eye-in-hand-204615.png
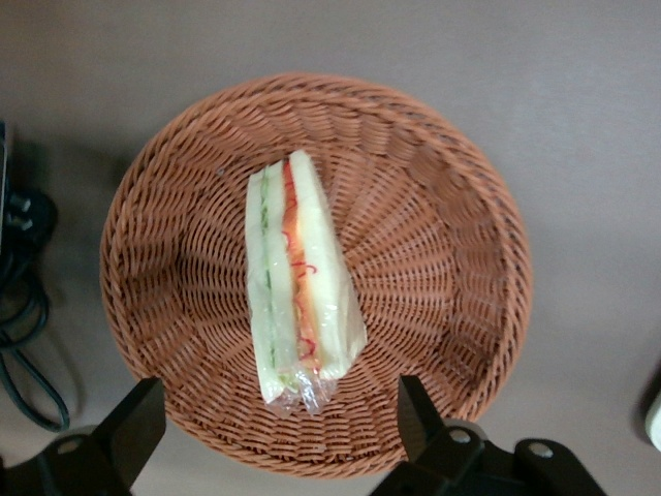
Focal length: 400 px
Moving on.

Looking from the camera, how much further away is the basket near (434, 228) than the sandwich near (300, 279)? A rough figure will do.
7 cm

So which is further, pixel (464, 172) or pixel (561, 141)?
pixel (561, 141)

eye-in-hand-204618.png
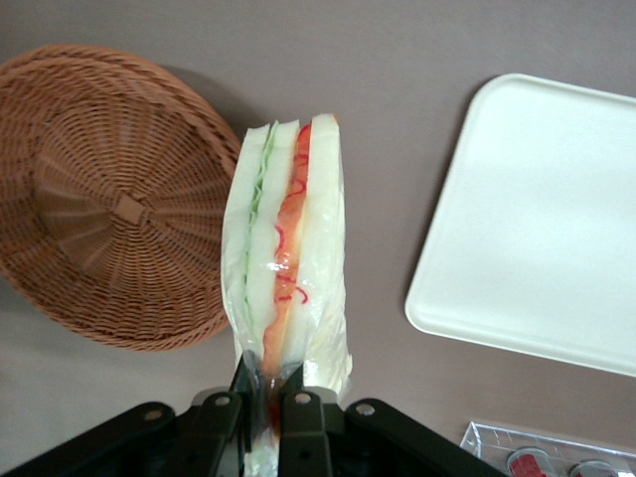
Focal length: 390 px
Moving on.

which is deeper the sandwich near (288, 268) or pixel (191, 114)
pixel (191, 114)

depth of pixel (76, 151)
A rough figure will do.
37 cm

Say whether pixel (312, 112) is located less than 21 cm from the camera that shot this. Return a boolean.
false

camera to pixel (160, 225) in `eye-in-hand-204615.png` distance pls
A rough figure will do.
29 cm

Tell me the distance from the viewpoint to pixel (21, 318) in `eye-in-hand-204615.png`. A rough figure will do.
33 cm

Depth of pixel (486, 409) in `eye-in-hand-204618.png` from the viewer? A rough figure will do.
47 cm

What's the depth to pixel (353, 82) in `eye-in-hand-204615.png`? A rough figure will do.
23 cm

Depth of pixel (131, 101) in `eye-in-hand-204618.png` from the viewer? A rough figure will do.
35 cm

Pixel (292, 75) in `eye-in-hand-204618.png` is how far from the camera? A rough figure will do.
34 cm

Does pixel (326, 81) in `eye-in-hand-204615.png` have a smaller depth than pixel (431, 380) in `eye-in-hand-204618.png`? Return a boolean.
true

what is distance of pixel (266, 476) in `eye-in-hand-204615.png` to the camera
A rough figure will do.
39 cm

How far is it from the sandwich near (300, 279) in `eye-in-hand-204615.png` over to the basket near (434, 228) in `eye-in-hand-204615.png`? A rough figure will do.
12 cm

